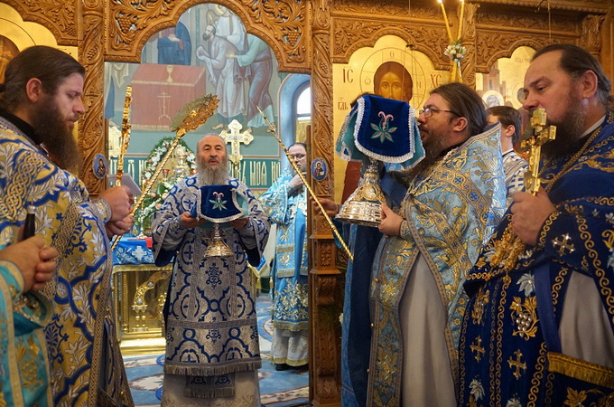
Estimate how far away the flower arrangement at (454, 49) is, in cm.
440.2
